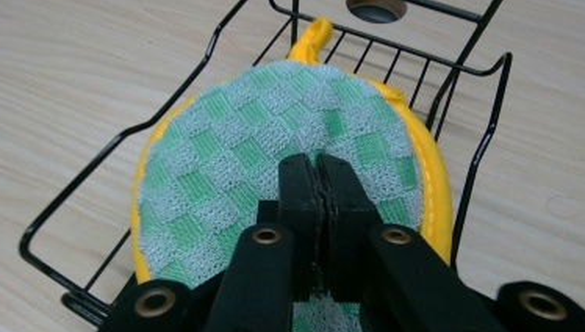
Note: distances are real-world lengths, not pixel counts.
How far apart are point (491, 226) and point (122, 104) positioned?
0.24 m

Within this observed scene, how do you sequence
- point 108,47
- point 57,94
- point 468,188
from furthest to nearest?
point 108,47
point 57,94
point 468,188

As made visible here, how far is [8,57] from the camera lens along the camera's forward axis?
0.798 ft

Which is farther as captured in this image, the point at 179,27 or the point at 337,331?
the point at 179,27

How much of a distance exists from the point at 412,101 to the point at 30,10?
1.022ft

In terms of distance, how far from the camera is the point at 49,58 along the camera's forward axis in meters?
0.24

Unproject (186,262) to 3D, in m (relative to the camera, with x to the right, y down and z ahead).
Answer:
(-0.033, 0.030, 0.106)

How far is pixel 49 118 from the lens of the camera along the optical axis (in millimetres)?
216

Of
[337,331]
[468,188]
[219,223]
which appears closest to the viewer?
[337,331]

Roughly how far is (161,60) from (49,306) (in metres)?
0.17

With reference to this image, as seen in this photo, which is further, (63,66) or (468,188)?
(63,66)

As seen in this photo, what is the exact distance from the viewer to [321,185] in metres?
0.09

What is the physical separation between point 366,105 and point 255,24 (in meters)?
0.17

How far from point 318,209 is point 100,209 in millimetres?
154

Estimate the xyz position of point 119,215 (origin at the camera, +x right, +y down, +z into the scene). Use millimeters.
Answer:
(-95, 27, 184)

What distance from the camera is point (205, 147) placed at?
12.9 cm

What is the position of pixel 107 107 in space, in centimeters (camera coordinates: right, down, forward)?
(-12.4, -3.9, 22.2)

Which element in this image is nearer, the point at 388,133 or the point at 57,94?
the point at 388,133

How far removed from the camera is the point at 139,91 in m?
0.23

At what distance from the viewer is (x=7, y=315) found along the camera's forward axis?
0.16 m

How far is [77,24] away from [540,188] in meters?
0.34

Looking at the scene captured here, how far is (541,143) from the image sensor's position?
0.21m

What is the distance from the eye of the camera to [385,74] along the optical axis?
24.1cm
